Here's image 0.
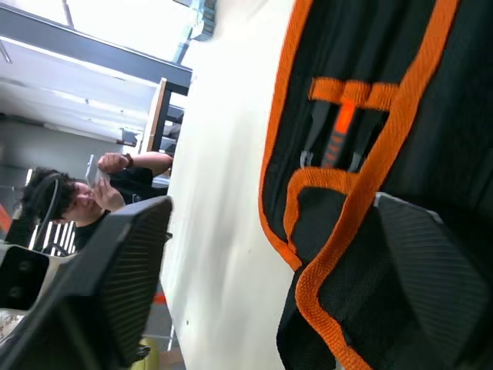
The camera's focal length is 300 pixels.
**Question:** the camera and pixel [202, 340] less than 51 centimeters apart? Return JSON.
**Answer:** {"answer": true}

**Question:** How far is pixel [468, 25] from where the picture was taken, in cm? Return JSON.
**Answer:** {"answer_cm": 9}

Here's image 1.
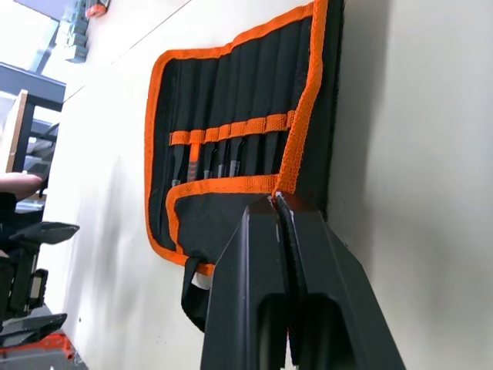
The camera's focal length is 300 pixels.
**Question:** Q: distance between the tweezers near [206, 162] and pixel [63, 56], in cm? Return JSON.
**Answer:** {"answer_cm": 58}

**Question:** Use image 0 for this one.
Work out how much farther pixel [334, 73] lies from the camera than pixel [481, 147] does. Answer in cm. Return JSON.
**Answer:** {"answer_cm": 6}

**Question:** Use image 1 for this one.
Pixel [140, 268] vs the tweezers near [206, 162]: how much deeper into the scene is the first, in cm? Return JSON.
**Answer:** {"answer_cm": 8}

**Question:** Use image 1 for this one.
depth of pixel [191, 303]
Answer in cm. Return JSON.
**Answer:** {"answer_cm": 19}

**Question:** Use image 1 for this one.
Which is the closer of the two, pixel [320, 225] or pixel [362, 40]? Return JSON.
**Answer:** {"answer": "pixel [320, 225]"}

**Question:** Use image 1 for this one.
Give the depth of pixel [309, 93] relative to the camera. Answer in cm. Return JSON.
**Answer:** {"answer_cm": 14}

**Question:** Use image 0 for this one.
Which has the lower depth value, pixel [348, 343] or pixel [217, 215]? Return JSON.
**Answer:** {"answer": "pixel [348, 343]"}

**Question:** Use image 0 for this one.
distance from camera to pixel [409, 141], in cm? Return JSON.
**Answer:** {"answer_cm": 10}

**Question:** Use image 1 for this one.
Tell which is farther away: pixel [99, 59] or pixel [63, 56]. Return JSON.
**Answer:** {"answer": "pixel [63, 56]"}

